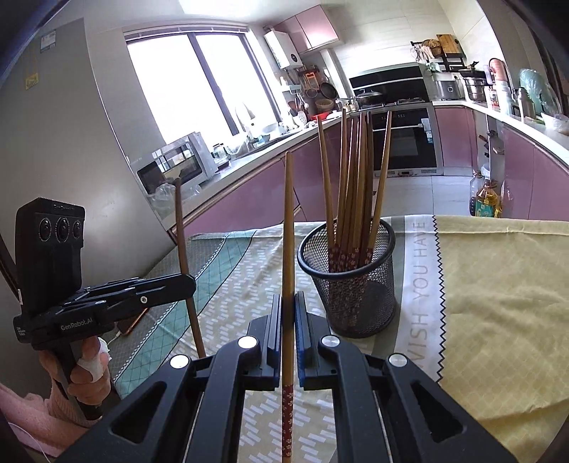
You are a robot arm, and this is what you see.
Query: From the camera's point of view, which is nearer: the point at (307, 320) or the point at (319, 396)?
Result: the point at (307, 320)
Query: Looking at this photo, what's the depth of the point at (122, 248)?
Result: about 0.488 m
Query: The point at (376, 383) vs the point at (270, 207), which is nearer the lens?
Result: the point at (376, 383)
